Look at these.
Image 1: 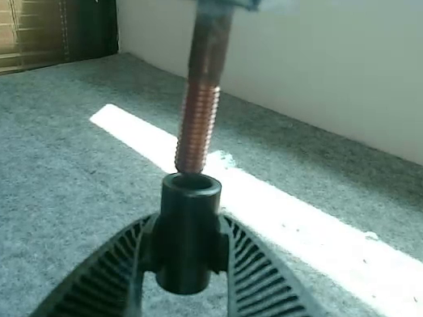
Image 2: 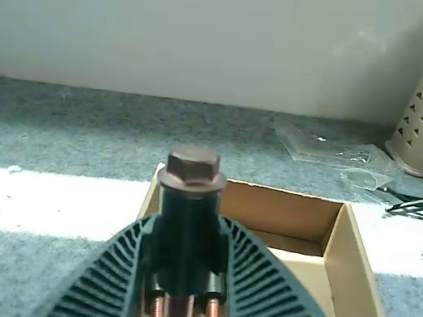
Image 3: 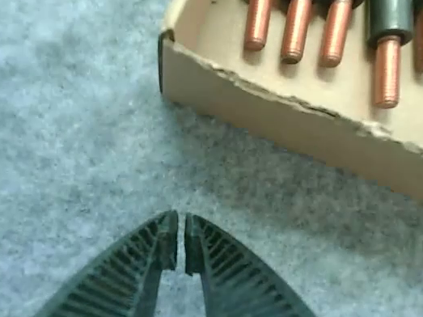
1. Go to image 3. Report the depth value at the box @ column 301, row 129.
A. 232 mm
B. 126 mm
B
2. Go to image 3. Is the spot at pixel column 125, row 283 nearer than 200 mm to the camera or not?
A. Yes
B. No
A
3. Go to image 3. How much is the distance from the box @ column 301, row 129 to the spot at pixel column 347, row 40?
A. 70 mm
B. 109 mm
A
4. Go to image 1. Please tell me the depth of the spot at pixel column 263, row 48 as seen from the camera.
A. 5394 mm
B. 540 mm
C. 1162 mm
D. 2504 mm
B
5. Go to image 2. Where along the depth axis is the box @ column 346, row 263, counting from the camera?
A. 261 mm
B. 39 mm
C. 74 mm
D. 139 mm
A
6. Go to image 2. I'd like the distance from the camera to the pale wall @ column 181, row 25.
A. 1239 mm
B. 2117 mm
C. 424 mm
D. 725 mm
C
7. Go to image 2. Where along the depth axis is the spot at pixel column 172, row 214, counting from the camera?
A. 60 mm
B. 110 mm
B
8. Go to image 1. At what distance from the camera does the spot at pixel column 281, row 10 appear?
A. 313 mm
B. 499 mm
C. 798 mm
B
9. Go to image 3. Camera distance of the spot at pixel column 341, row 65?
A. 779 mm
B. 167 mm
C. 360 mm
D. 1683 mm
B
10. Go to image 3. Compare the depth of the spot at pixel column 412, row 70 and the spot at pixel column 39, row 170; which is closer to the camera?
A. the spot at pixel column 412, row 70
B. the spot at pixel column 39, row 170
B
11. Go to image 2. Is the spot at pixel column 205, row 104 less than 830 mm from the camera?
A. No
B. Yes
B
